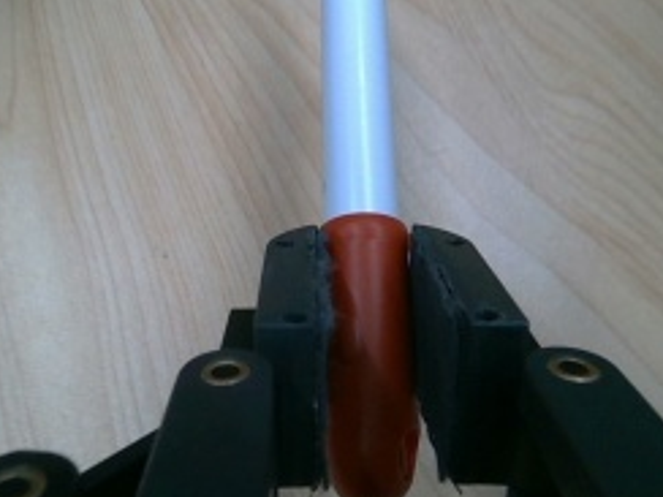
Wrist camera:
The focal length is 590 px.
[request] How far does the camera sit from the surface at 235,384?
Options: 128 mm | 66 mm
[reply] 66 mm
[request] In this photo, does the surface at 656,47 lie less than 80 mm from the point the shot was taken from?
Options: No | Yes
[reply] No
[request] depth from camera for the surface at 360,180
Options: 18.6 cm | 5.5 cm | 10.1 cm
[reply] 10.1 cm
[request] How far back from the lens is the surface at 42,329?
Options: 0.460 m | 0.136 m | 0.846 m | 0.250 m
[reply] 0.136 m
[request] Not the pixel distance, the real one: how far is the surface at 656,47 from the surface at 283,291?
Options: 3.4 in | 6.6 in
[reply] 6.6 in
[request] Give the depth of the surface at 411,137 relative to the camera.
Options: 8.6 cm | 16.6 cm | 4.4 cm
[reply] 16.6 cm
